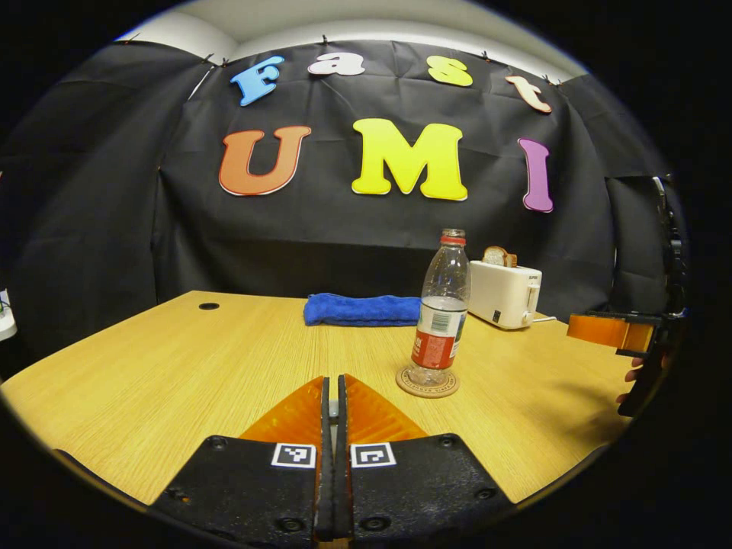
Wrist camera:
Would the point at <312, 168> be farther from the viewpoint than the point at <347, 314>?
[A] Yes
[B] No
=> A
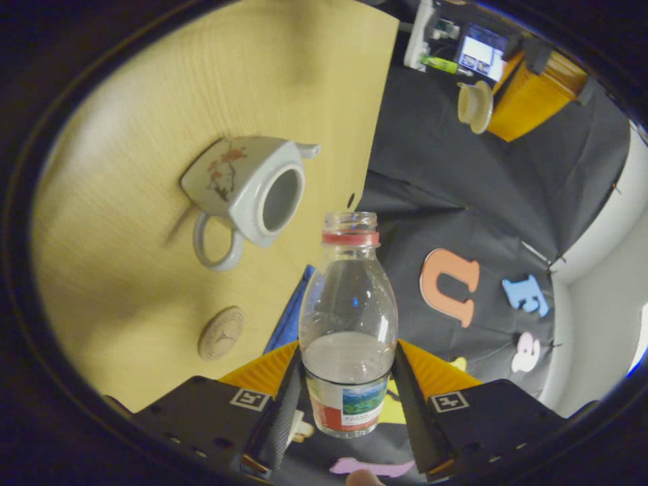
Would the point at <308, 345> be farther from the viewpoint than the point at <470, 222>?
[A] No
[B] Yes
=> A
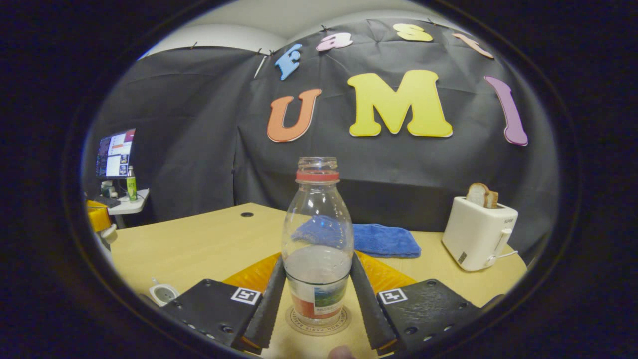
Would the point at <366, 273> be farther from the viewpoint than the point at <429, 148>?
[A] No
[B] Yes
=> A
